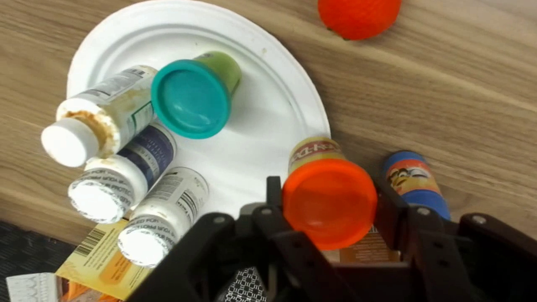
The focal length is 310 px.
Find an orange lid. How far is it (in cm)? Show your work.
Position in the image: (329, 192)
Opposite edges: (326, 159), (333, 249)
Size in the image = sqrt((333 - 326)^2 + (249 - 159)^2) = 90 px
Real size: about 4.9 cm
Depth = focal length * real size / size in the image = 310 * 4.9 / 90 = 16.9 cm
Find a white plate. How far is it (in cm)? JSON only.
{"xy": [161, 32], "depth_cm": 21.5}
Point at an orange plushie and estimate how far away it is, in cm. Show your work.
Position in the image: (358, 19)
Opposite edges: (321, 19), (395, 19)
Size in the image = 395 - 321 = 74 px
Real size: about 4.0 cm
Depth = focal length * real size / size in the image = 310 * 4.0 / 74 = 16.8 cm
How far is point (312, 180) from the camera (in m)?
0.153
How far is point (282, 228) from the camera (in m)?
0.112
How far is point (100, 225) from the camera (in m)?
0.324
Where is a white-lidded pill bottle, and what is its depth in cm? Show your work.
Position in the image: (103, 115)
Opposite edges: (90, 88), (120, 148)
Size in the image = sqrt((120 - 90)^2 + (148 - 88)^2) = 67 px
Real size: about 4.1 cm
Depth = focal length * real size / size in the image = 310 * 4.1 / 67 = 19.0 cm
